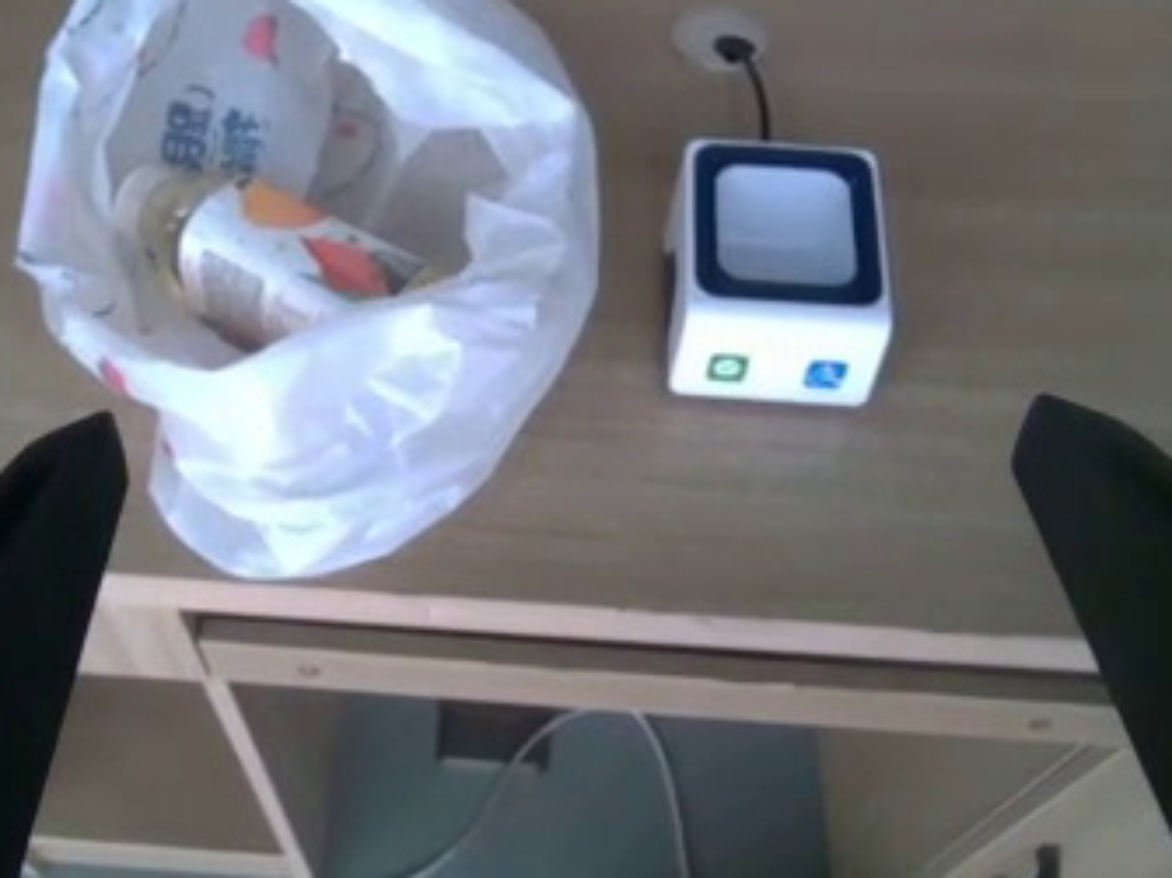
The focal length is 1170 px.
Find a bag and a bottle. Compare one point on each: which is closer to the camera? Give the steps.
Bag: pixel (285, 54), depth ≈ 60.7 cm
Bottle: pixel (260, 260), depth ≈ 52.2 cm
Comparison: 52.2 < 60.7
Closer to the camera: bottle
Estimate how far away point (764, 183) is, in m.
0.550
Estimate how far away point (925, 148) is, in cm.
66.0
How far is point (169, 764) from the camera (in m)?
1.076
